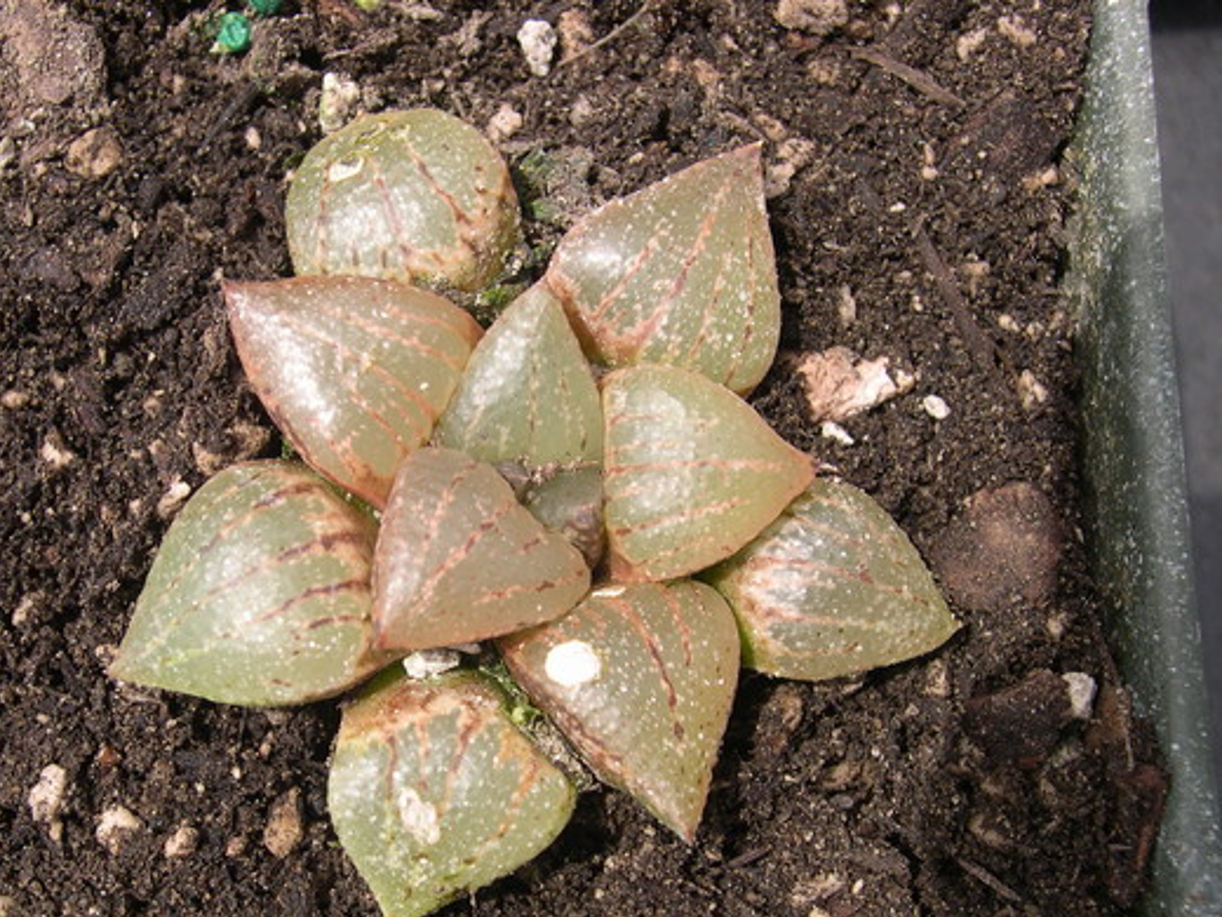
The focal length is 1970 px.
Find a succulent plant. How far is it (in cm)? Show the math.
Location: (513, 513)
Edge pixels: (464, 894), (499, 161)
Apparent size = sqrt((499 - 464)^2 + (894 - 161)^2) = 734 px
True size: about 4.5 cm
Distance from the camera = focal length * true size / apparent size = 1970 * 4.5 / 734 = 12.1 cm
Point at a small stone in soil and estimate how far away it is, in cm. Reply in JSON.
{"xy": [1002, 549], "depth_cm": 13.4}
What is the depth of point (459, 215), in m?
0.128
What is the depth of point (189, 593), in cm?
12.1
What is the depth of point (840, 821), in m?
0.132
